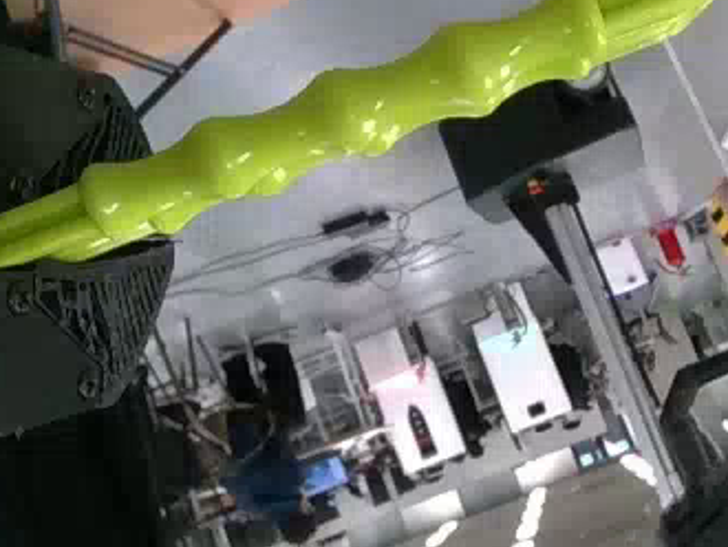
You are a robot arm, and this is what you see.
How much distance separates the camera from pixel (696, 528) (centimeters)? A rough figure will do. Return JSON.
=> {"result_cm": 41}
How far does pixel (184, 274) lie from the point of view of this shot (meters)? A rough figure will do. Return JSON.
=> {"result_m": 3.58}
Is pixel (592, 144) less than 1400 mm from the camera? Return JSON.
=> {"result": false}
